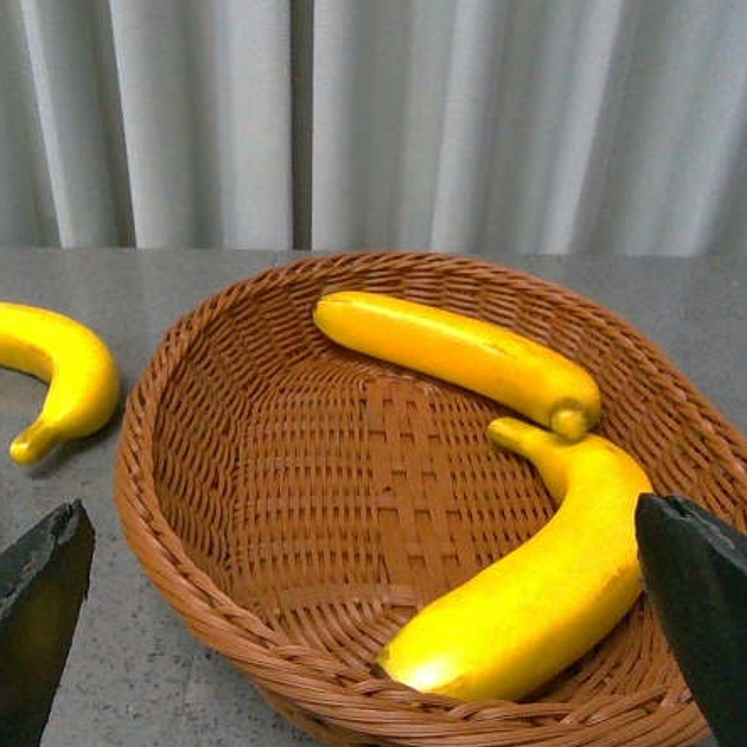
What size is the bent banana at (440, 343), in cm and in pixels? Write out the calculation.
Actual size ≈ 17.5 cm
Endpoints: (324, 295), (600, 409)
Apparent size = √((600 - 324)² + (409 - 295)²) = 299 px
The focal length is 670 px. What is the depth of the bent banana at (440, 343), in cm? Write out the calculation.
Depth = focal length · actual size / apparent size = 670 · 17.5 / 299 = 39.2 cm
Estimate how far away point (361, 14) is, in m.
0.551
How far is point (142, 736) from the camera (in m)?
0.230
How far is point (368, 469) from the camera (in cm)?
33.9
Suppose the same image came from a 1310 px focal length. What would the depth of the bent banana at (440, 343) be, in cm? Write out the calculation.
Depth = focal length · actual size / apparent size = 1310 · 17.5 / 299 = 76.7 cm
